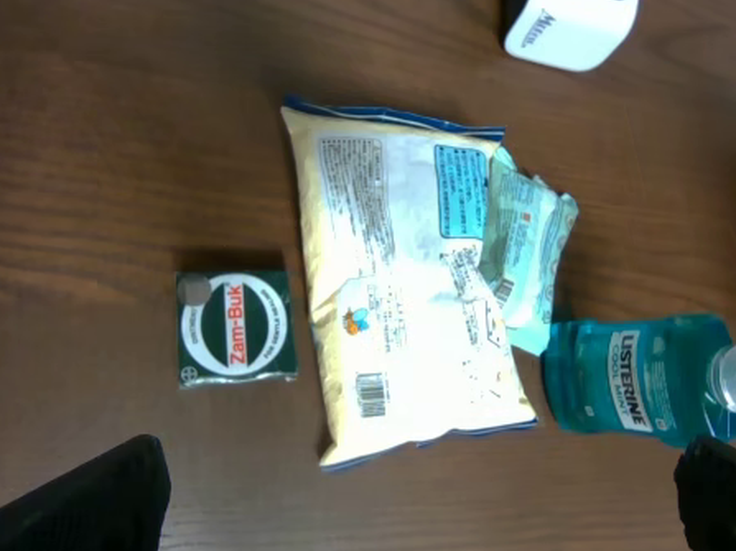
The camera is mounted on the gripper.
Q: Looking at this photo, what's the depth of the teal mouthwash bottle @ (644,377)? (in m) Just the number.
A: 0.279
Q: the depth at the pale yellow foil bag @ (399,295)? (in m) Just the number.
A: 0.305
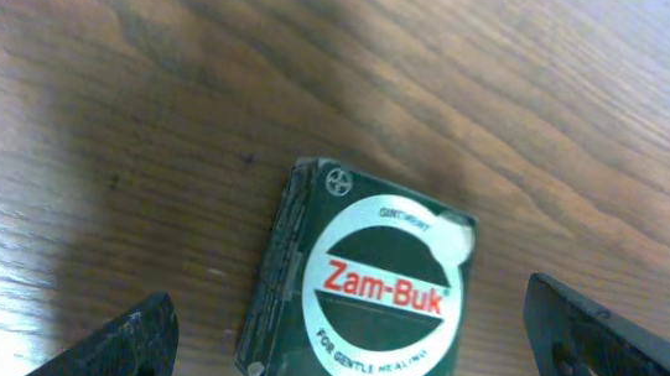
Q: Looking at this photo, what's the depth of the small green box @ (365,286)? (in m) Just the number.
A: 0.114
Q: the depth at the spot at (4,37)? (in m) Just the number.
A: 0.102
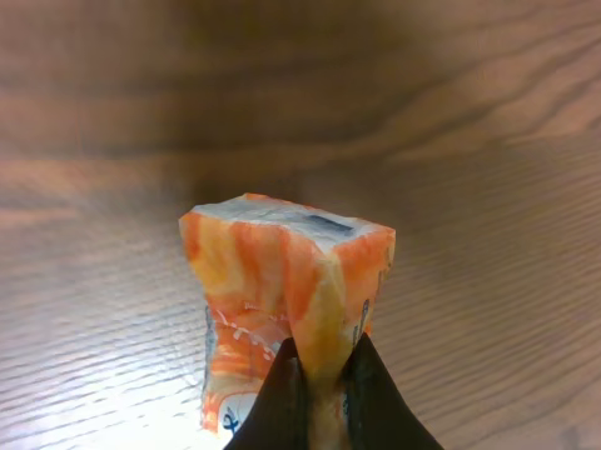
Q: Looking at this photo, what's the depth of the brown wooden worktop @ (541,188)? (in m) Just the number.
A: 0.235
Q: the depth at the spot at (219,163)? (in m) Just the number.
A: 0.179
